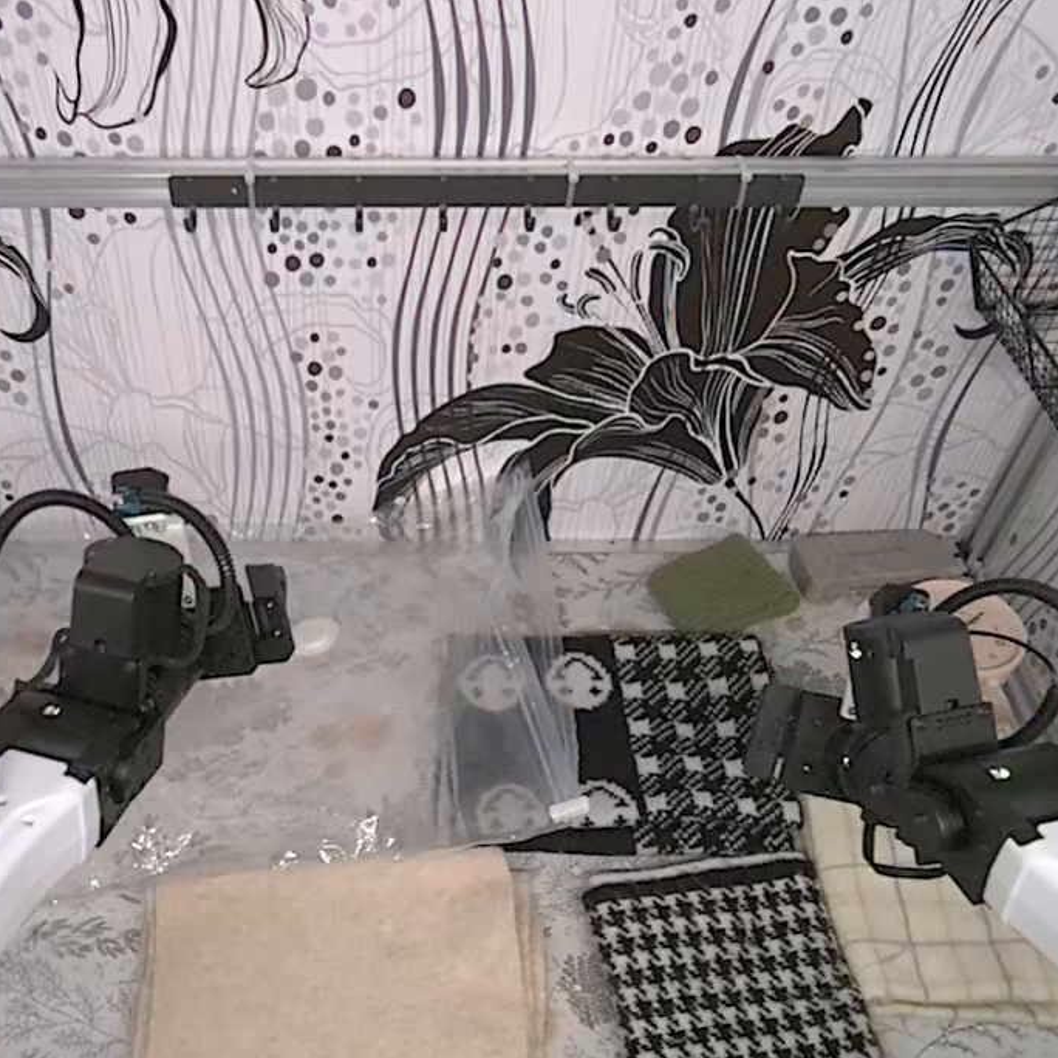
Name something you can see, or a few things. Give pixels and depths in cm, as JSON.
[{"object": "black white houndstooth scarf", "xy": [740, 1003], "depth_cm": 86.8}, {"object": "beige fluffy folded cloth", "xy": [320, 990], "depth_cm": 88.7}, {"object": "green folded scarf", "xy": [723, 585], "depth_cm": 115.3}]
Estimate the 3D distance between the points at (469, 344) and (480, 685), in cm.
32.8
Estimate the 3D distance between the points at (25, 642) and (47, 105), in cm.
50.9
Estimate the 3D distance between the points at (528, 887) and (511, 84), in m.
0.65
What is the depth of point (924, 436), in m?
1.18
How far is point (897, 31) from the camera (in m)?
0.87
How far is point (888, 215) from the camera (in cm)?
98.6
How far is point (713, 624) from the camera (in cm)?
111.2
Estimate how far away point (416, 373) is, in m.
1.11
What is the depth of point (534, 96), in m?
0.91
